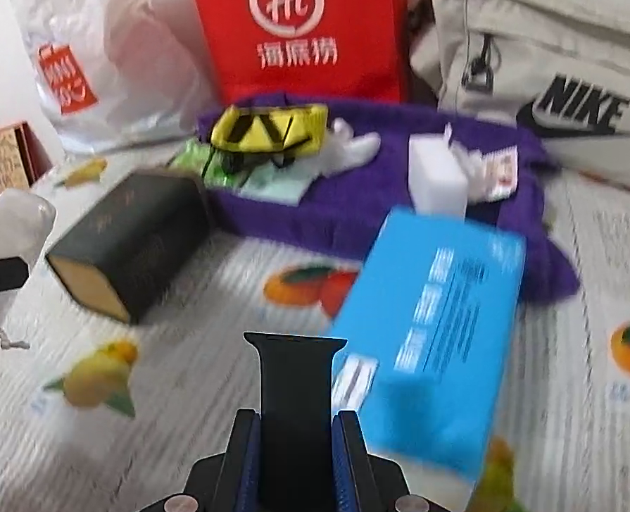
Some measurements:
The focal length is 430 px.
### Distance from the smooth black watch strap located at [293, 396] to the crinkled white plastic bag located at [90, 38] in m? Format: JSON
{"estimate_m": 0.484}

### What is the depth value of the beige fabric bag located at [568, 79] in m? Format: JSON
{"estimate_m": 0.340}

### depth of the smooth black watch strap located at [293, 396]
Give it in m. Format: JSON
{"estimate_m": 0.120}

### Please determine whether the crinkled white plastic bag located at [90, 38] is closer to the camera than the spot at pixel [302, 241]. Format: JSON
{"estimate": false}

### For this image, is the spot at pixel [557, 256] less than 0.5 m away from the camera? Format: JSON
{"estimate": true}

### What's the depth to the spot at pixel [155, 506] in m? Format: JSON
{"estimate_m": 0.069}

